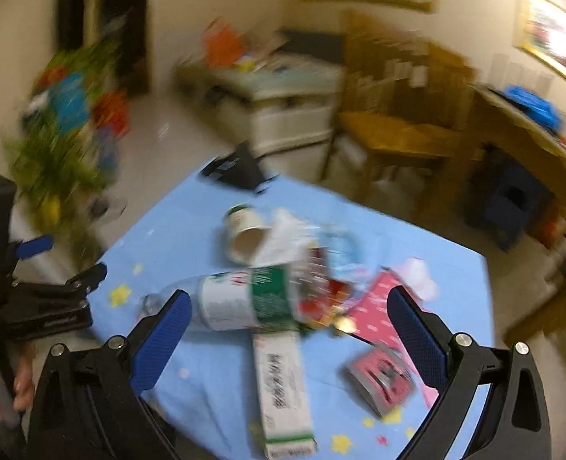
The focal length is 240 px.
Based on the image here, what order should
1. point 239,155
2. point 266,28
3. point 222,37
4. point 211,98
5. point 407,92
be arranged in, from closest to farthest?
point 239,155
point 407,92
point 222,37
point 211,98
point 266,28

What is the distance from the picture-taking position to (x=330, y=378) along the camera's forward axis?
9.43 inches

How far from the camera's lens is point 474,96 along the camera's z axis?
20.35 inches

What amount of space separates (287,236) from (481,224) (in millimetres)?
1506

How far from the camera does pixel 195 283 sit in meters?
0.244

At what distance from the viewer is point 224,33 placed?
142.5cm

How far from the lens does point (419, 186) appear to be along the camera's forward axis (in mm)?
1412

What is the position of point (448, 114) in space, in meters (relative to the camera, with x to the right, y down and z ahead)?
(1.006, -0.696, 1.096)

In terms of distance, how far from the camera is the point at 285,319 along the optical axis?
0.235m

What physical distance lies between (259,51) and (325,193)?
1.787 metres

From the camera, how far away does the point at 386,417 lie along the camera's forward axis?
0.652ft

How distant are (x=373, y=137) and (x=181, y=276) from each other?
2.630 feet

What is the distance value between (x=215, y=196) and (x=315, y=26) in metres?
3.326

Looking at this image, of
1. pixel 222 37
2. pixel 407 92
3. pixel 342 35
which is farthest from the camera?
pixel 342 35

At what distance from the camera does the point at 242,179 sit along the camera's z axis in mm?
465

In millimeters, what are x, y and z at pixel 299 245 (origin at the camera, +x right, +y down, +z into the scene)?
(22, 20, 311)

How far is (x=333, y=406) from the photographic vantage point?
0.702 feet

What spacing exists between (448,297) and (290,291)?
0.285 metres

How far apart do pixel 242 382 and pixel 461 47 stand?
2668mm

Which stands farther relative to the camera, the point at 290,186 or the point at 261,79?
the point at 261,79

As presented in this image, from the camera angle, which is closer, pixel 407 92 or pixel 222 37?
pixel 407 92

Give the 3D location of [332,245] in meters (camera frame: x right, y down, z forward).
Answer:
(0.059, 0.018, 0.284)

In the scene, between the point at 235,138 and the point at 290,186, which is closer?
the point at 290,186
